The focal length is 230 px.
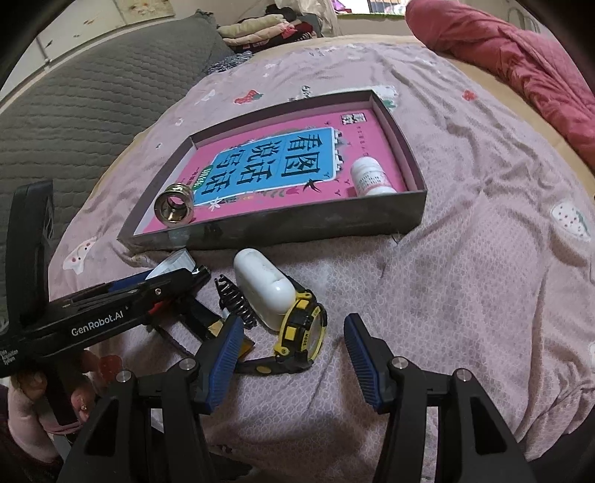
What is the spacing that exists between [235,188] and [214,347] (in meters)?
0.179

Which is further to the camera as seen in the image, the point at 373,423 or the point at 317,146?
the point at 317,146

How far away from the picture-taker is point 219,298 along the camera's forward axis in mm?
176

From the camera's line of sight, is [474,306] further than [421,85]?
No

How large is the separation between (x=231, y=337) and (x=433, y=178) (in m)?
0.201

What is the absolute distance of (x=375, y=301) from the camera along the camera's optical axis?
0.137 m

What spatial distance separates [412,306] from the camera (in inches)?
5.00

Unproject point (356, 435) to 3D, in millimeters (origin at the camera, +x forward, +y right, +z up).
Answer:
(93, 33, -94)

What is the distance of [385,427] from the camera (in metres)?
0.093

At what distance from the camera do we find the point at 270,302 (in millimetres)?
134

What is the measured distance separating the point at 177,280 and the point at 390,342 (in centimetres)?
15.8

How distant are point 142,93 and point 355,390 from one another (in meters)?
1.158

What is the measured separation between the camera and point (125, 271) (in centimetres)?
22.2

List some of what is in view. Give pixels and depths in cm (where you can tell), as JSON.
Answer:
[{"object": "grey padded headboard", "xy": [74, 104]}, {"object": "black hair clip", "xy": [234, 301], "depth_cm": 15.9}, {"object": "white earbud case", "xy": [261, 288], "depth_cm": 13.7}]

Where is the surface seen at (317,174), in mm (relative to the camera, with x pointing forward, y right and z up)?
(201, 20, 80)

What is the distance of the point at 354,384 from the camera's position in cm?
11.2

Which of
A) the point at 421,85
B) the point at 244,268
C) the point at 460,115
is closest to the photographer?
the point at 244,268

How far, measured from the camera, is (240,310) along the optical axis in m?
0.158
